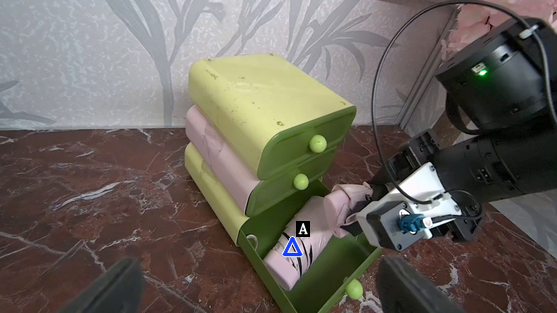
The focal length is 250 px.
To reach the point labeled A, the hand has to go right.
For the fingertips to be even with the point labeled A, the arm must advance 19.8 centimetres.
